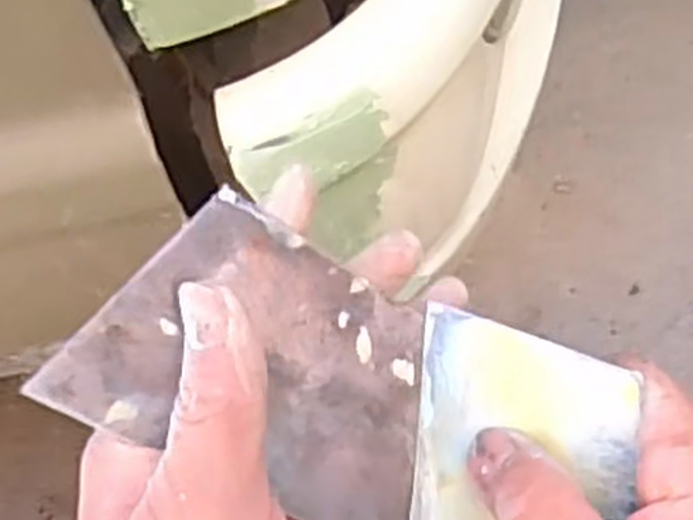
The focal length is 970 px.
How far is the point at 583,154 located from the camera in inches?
40.14

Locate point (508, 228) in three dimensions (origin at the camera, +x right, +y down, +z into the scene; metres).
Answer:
(0.173, -0.034, 1.007)

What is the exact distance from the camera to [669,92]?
40.09 inches

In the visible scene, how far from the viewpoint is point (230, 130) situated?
0.40m

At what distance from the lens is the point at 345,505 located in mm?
319

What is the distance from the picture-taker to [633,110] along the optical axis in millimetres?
1023

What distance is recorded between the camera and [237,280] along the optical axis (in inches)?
11.68

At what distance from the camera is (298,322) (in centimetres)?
30.9

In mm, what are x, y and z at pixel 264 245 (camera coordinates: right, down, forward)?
(-23, -5, 302)

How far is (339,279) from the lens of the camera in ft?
1.03

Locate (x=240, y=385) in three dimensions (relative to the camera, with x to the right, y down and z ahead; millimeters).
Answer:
(-27, 33, 276)

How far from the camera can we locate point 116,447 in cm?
28.6
